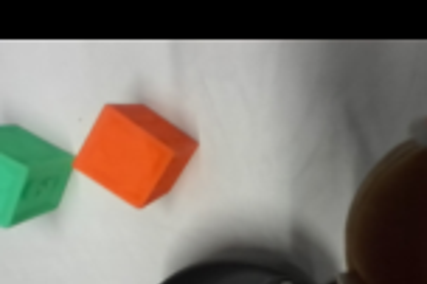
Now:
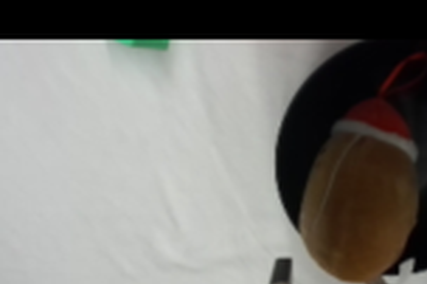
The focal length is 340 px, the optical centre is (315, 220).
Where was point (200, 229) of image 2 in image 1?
out of view
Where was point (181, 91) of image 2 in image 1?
[66, 242]
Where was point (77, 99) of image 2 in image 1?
out of view
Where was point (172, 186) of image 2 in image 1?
out of view
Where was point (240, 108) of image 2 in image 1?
[122, 263]
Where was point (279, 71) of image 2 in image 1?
[160, 240]
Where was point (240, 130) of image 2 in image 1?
[121, 281]
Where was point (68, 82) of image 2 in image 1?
out of view
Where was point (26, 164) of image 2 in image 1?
out of view
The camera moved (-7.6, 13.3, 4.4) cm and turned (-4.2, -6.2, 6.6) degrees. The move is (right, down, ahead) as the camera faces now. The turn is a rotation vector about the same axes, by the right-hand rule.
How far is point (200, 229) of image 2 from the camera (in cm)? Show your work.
Same point in image 1: out of view, so can't triangulate
Depth by eye ≈ 34.4 cm
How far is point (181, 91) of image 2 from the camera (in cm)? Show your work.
Same point in image 1: (66, 242)
Lens distortion: small
Without the rotation = (66, 242) rotated by (4.2, 6.2, -6.6) degrees = (122, 241)
Shift in y = 241 − 91 = 150 px
Pixels from centre = 241 − 220 = 21 px
Depth = (focal length × move down − pixels from centre × move ahead) ÷ shift = (340 × 13.3 − 21 × 4.4) ÷ 150 = (4522 − 92.4) ÷ 150 = 4429.6 ÷ 150 = 29.5 cm
